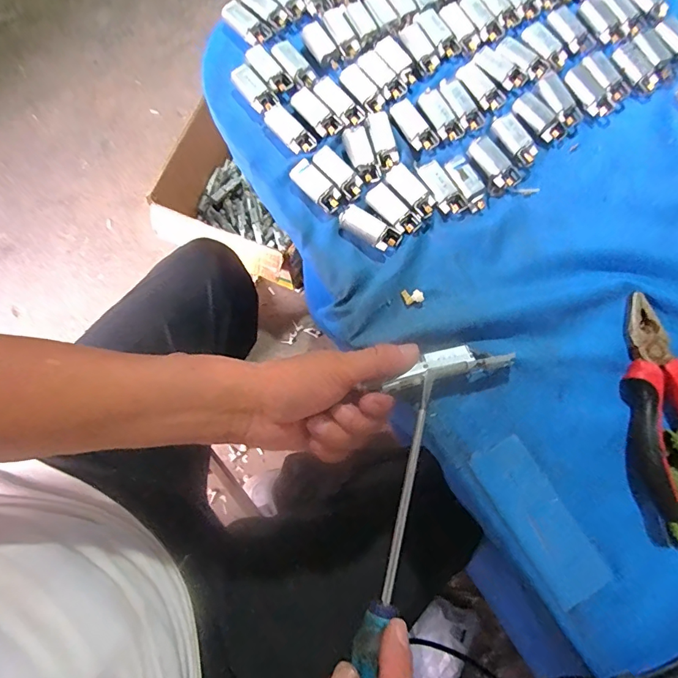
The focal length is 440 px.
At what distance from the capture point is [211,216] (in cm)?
101.5

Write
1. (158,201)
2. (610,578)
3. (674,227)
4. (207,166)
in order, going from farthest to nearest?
1. (207,166)
2. (158,201)
3. (674,227)
4. (610,578)

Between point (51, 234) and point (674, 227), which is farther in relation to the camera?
point (51, 234)

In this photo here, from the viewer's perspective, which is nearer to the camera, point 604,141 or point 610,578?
point 610,578

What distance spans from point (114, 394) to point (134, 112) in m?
1.10

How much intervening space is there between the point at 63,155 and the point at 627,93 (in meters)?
1.19

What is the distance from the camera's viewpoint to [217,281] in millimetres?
505

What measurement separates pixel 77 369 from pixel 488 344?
0.28 meters

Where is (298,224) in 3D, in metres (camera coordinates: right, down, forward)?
(-0.032, -0.091, 0.354)

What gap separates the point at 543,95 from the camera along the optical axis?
0.37 metres

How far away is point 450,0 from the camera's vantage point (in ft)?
1.26

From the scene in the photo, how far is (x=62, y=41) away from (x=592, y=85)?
136.5 centimetres

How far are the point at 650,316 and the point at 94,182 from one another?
1166 millimetres

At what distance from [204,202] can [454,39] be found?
29.36 inches

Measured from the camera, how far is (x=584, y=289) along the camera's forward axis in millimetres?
339

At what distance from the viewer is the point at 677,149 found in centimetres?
36.9

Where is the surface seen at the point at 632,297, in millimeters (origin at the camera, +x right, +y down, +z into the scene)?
(223, -32, 336)

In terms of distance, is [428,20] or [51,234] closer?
[428,20]

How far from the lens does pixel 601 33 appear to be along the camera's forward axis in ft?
1.25

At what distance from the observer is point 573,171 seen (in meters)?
0.37

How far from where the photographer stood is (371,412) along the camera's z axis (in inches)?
12.12

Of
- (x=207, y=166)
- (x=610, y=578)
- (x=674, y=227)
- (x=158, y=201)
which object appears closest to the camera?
(x=610, y=578)

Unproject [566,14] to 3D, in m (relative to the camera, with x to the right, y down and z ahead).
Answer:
(0.198, -0.282, 0.385)
